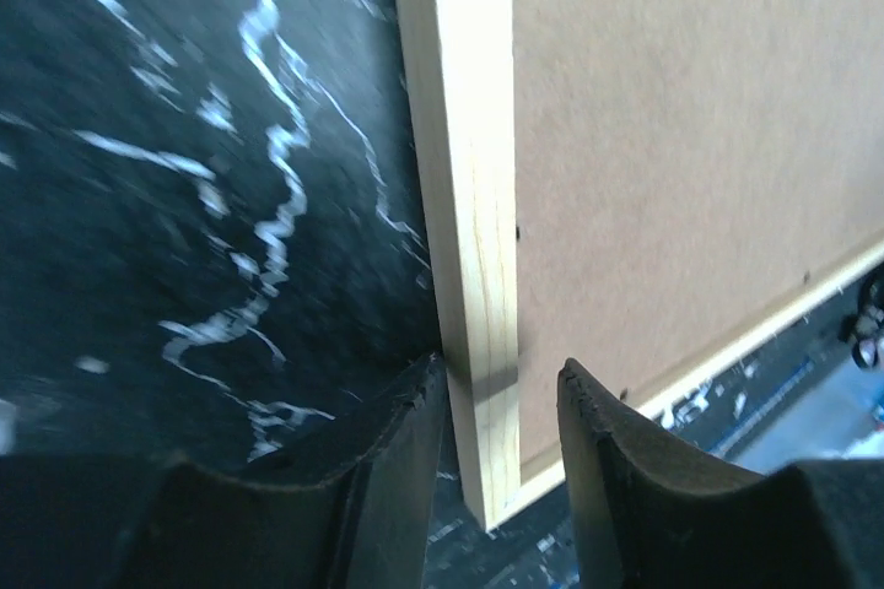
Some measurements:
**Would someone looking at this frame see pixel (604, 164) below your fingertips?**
no

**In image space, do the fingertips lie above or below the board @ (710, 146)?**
below

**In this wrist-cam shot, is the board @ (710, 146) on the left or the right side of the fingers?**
right

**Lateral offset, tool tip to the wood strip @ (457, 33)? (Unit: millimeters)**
6 millimeters left

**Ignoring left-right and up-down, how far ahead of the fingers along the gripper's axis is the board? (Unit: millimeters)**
approximately 61 millimeters

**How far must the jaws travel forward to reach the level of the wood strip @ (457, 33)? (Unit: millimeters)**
approximately 11 millimeters

